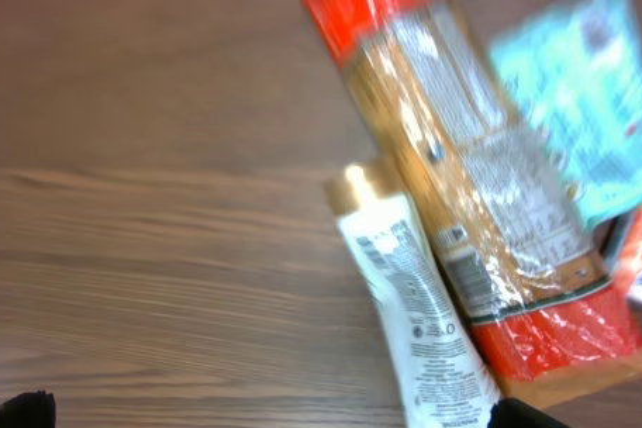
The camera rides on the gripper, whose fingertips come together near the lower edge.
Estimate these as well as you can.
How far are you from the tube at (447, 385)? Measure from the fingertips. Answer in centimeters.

21.3 cm away.

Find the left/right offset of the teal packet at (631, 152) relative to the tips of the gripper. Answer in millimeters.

Best guess: 199 mm to the right.

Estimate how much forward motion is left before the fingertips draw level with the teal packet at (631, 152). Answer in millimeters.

182 mm along the approach axis.

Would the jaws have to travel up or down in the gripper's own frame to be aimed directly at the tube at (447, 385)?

Move down.

